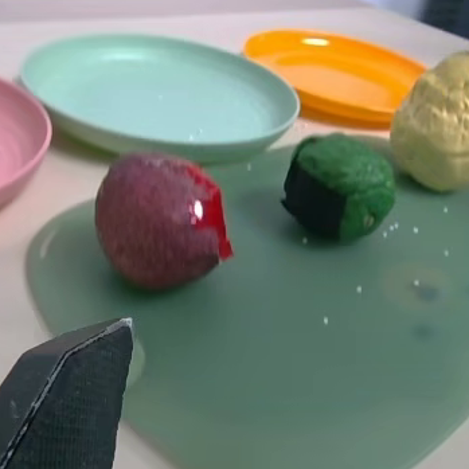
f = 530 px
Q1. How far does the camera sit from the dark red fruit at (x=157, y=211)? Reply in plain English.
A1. From the lens, the dark red fruit at (x=157, y=211) is about 20.6 cm away.

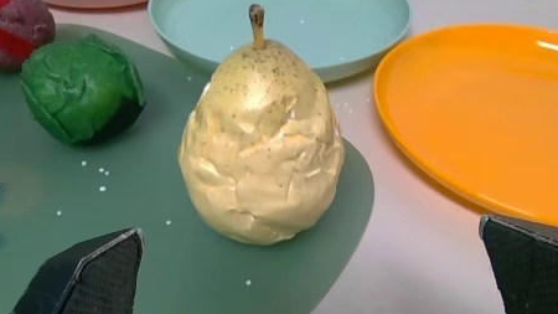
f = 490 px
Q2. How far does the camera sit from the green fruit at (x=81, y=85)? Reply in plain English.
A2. From the lens, the green fruit at (x=81, y=85) is about 24.3 cm away.

